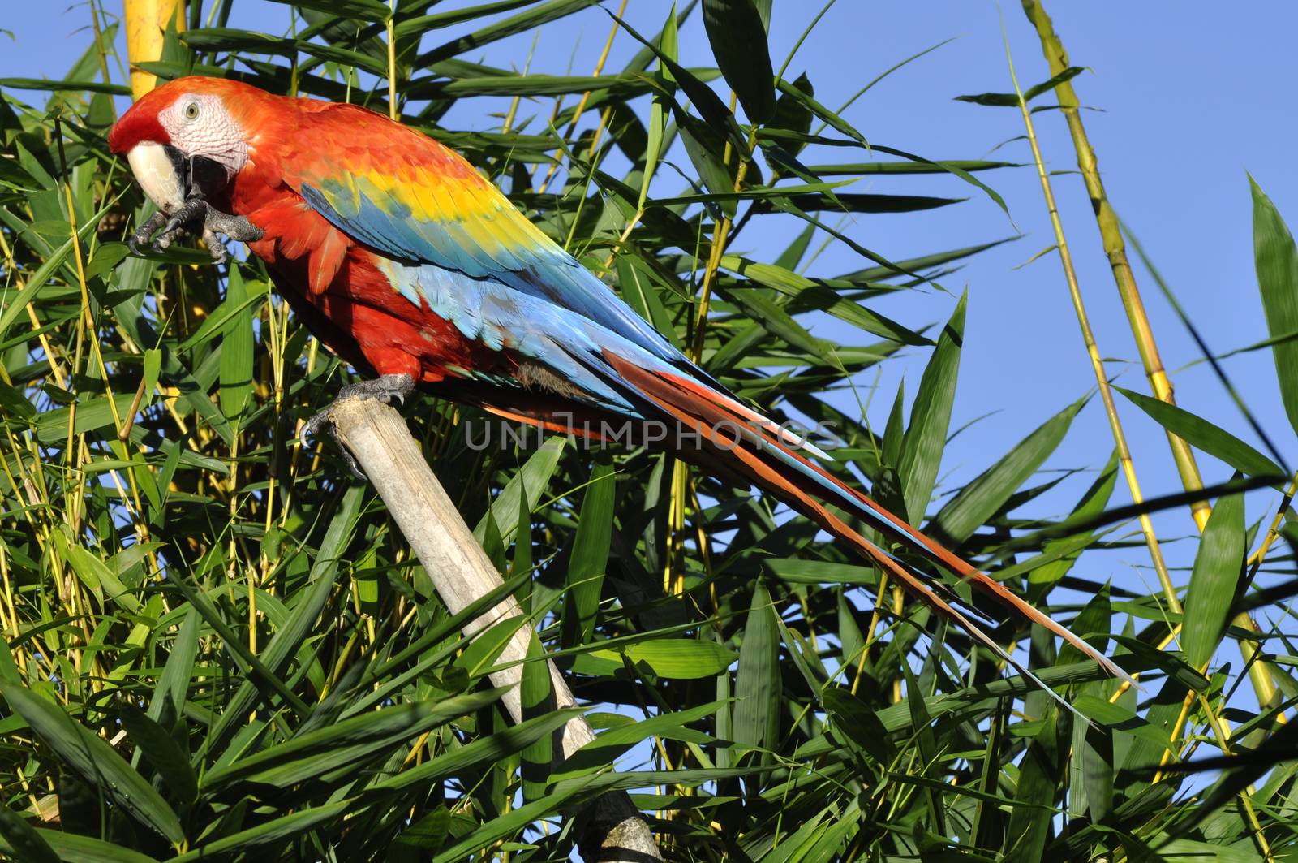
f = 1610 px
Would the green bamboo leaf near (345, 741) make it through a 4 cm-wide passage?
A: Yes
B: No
A
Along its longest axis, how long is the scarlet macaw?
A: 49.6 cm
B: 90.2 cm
B
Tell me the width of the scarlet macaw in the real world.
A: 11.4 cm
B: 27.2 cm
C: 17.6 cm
C
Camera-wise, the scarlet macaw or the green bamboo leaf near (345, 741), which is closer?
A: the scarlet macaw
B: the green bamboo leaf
B
